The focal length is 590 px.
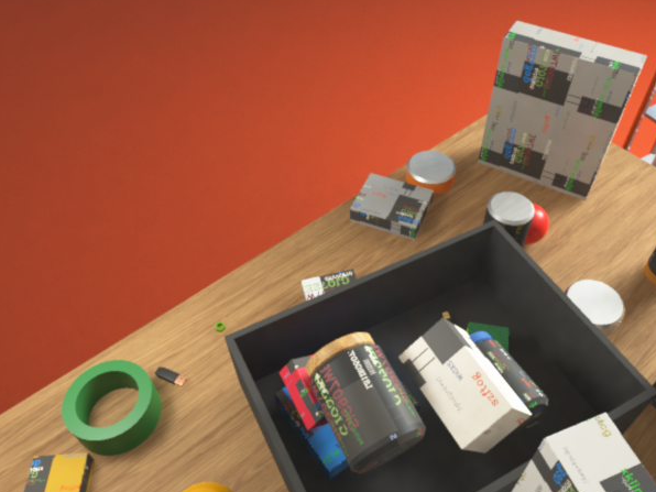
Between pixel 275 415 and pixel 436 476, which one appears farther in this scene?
pixel 275 415

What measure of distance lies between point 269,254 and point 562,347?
0.459m

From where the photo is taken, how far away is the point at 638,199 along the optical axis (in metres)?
0.992

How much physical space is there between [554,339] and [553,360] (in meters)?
0.039

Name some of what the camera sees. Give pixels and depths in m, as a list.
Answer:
- can [430,171]: 1.007 m
- jar [363,402]: 0.585 m

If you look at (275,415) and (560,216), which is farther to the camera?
(560,216)

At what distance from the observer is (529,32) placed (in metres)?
0.886

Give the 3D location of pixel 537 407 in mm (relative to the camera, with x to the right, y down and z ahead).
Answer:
(236, 182, 649)

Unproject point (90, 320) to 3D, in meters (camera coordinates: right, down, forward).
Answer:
(-0.736, 0.233, 1.872)

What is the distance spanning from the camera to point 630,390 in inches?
26.20

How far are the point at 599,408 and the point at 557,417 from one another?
0.176ft

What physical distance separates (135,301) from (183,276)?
16.5 centimetres

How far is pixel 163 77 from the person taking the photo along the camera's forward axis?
2.726 meters

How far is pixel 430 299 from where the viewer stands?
871 mm

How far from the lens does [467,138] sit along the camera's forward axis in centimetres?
111.4

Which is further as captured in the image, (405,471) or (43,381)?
(43,381)

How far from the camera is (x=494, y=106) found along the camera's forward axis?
968mm

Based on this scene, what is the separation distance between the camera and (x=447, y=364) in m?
0.631
